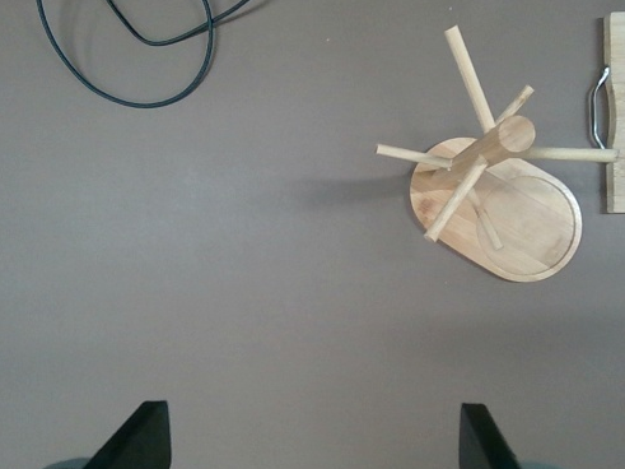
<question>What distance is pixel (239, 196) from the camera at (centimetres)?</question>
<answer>62.4 cm</answer>
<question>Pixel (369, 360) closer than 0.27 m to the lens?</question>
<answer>no</answer>
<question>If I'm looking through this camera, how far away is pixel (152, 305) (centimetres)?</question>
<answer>63.5 cm</answer>
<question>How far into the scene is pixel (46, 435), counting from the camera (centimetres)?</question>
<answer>64.8 cm</answer>
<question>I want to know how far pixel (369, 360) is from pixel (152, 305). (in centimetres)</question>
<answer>28.3 cm</answer>
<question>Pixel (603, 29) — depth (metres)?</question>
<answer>0.578 m</answer>
